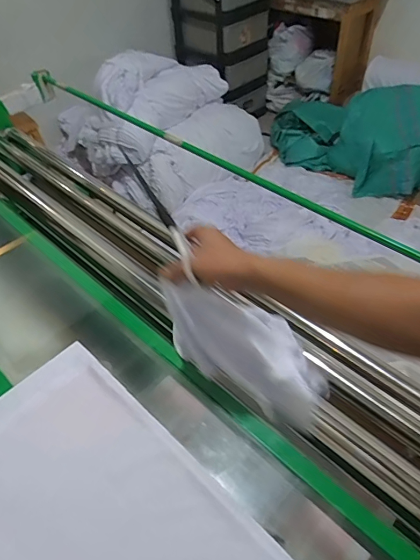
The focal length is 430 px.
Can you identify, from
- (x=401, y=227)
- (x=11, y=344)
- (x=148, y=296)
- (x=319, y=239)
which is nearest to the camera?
(x=148, y=296)

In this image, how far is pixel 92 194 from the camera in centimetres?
129.0

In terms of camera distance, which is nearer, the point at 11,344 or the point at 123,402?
the point at 123,402

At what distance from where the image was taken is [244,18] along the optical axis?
2.306 meters

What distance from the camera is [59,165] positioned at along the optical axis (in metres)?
1.379

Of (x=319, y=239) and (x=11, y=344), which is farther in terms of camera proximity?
(x=319, y=239)

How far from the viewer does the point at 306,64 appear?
261.6 centimetres

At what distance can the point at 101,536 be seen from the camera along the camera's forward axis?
1.875ft

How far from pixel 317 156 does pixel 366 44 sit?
662 mm

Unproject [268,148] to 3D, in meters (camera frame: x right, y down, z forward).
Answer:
(0.354, -0.800, 2.594)

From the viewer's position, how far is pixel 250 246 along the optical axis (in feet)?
6.232

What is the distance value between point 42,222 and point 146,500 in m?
0.728

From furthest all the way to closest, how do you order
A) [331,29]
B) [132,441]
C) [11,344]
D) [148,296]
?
[331,29] > [11,344] > [148,296] > [132,441]

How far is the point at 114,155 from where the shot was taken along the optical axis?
2.094 m

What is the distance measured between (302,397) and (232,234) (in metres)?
1.422

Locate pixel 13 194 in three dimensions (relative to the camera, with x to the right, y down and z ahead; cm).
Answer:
(-53.6, -23.2, 116.4)

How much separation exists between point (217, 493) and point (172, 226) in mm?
385

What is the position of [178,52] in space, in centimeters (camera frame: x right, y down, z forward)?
(-19.5, -138.5, 260.9)

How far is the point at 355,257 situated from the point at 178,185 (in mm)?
947

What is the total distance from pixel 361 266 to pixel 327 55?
148.9 centimetres

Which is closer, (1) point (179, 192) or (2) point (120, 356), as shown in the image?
(2) point (120, 356)

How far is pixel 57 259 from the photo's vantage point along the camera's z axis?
3.159 feet

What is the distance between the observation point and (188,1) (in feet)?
7.449
